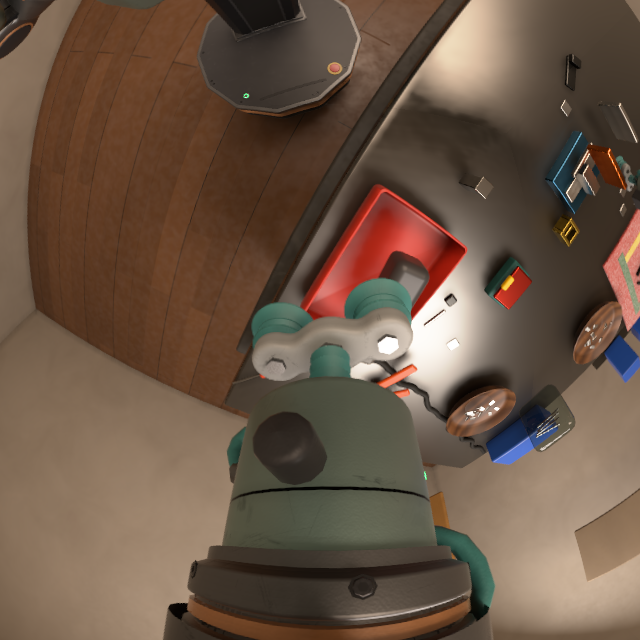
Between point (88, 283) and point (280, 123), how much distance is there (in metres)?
1.56

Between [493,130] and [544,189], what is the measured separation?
0.16 m

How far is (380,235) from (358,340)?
1.185ft

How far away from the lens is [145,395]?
67.67 inches

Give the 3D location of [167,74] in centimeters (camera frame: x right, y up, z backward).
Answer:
(-69.1, 111.3, -75.5)

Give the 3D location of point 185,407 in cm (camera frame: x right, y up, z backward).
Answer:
(-101.8, -66.2, -184.6)

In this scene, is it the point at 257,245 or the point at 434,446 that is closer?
the point at 434,446

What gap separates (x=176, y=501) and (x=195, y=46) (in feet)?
8.00

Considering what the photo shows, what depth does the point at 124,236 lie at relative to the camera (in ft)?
3.98

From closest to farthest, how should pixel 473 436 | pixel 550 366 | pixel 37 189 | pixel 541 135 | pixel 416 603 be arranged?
1. pixel 416 603
2. pixel 541 135
3. pixel 550 366
4. pixel 473 436
5. pixel 37 189

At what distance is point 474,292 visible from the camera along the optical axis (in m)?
0.48

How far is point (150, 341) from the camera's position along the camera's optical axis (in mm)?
1639

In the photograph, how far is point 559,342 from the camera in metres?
0.56

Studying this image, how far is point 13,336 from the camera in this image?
1218 mm

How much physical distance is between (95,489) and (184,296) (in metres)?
1.35

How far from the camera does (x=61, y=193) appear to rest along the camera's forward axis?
1018 mm

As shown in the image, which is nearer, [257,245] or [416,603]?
[416,603]

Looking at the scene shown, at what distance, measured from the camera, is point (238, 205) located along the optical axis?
1.15 metres

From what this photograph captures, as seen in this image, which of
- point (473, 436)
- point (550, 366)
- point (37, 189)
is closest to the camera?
point (550, 366)

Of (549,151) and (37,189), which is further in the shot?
(37,189)

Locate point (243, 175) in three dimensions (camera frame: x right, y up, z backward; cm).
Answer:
(-33.8, 63.9, -107.2)

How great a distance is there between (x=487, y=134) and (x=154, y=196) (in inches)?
54.45

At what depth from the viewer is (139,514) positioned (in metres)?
1.10
